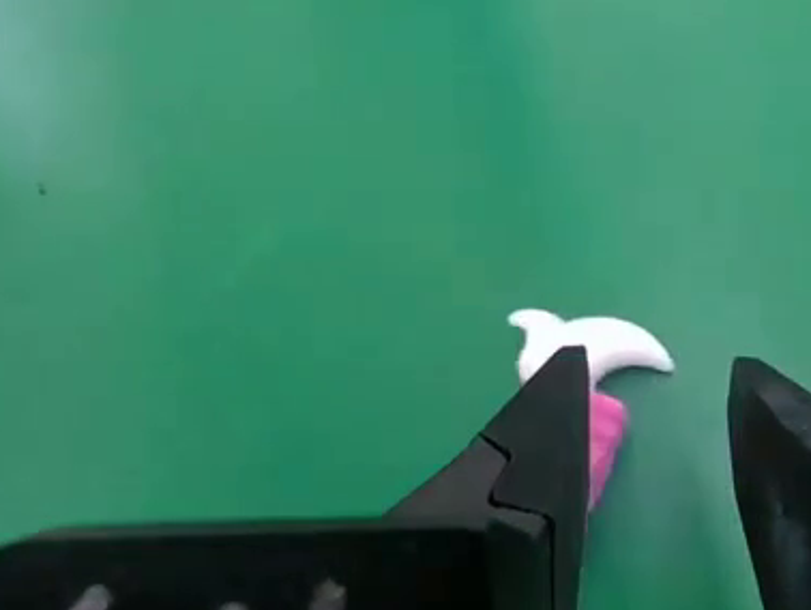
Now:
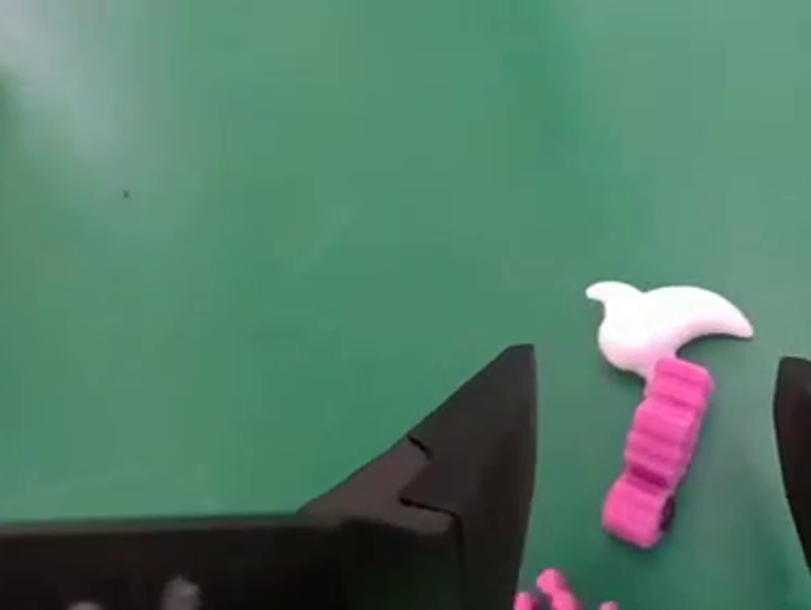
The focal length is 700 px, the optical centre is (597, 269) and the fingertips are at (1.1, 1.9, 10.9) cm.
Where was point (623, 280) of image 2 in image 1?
[546, 308]
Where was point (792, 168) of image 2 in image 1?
[722, 207]
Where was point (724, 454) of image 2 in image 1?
[636, 488]
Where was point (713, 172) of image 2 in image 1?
[644, 206]
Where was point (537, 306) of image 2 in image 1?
[461, 330]
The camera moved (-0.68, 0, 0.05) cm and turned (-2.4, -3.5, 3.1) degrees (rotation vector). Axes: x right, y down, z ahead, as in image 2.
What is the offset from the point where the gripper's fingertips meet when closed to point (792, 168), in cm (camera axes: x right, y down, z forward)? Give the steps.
In image 1: (722, 207)
Lens distortion: small
With the camera's turn undone = (722, 207) rotated by (2.4, 3.5, -3.1) degrees = (763, 168)
Disparity in x = 763 − 792 = -29 px
Pixels from centre = 763 − 597 = 166 px
Depth = (focal length × move right − pixels from centre × move ahead) / disparity = (700 × (-0.68) − 166 × 0.05) / (-29) = (-476 − 8.3) / (-29) = -484.3 / (-29) = 16.7 cm
Right of the camera = (x − centre x) × depth / focal length = (792 − 597) × 16.7 / 700 = 4.7 cm
Down from the camera = (y − centre y) × depth / focal length = (168 − 269) × 16.7 / 700 = -2.4 cm
From the fingertips = (right, down, depth) − fingertips = (4.7, -2.4, 16.7) − (1.1, 1.9, 10.9) = (3.6, -4.3, 5.8) cm
Would closing now pinch that exact spot? no
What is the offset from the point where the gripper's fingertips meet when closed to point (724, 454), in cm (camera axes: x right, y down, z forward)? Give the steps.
In image 1: (636, 488)
Lens distortion: small
With the camera's turn undone = (636, 488) rotated by (2.4, 3.5, -3.1) degrees = (689, 454)
Disparity in x = 689 − 724 = -35 px
Pixels from centre = 689 − 597 = 92 px
Depth = (focal length × move right − pixels from centre × move ahead) / disparity = (700 × (-0.68) − 92 × 0.05) / (-35) = (-476 − 4.6) / (-35) = -480.6 / (-35) = 13.7 cm
Right of the camera = (x − centre x) × depth / focal length = (724 − 597) × 13.7 / 700 = 2.5 cm
Down from the camera = (y − centre y) × depth / focal length = (454 − 269) × 13.7 / 700 = 3.6 cm
From the fingertips = (right, down, depth) − fingertips = (2.5, 3.6, 13.7) − (1.1, 1.9, 10.9) = (1.4, 1.7, 2.8) cm
Would closing now pinch that exact spot? no
